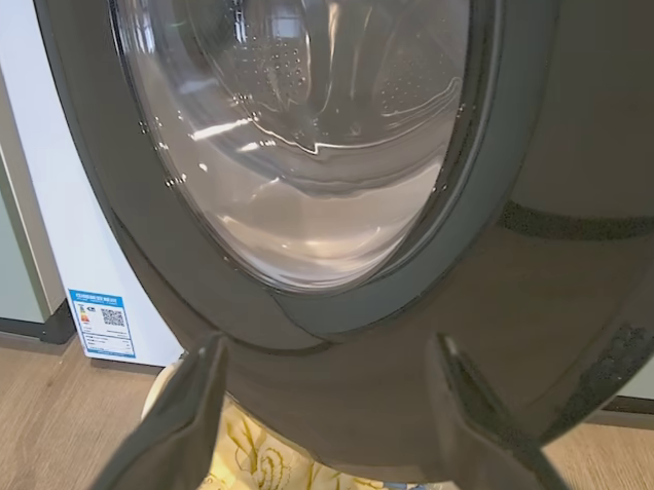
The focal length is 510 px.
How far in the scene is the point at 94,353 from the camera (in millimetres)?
672

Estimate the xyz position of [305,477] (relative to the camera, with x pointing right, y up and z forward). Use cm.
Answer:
(-2.2, -23.8, 50.1)

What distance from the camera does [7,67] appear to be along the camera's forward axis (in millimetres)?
456

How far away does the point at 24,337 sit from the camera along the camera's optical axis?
29.12 inches

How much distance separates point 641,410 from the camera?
65.9 cm

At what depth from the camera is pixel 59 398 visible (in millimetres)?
654

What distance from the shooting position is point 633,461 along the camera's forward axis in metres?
0.637

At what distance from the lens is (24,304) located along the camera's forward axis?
2.065 ft

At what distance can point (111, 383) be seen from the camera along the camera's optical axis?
67.9 centimetres

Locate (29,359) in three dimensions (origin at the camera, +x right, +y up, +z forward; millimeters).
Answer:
(-427, -164, 710)

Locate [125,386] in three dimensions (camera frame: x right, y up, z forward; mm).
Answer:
(-274, -194, 676)

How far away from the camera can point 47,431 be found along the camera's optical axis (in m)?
0.609
